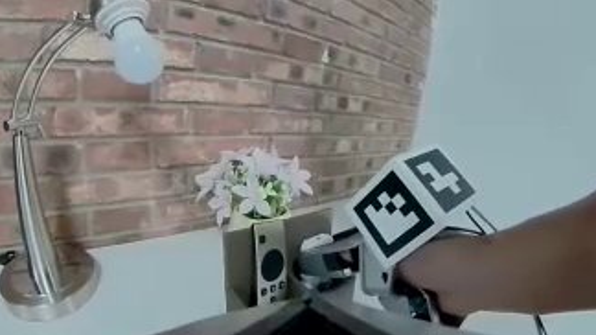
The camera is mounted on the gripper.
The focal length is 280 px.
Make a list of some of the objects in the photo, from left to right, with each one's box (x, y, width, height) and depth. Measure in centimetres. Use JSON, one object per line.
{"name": "white artificial flower", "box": [208, 184, 24, 42], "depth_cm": 47.1}
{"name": "white artificial flower", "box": [221, 151, 33, 20], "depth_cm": 46.7}
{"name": "white artificial flower", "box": [232, 173, 38, 44], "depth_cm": 43.3}
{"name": "white artificial flower", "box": [252, 149, 31, 28], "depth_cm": 45.1}
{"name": "white artificial flower", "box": [285, 156, 28, 41], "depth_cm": 48.2}

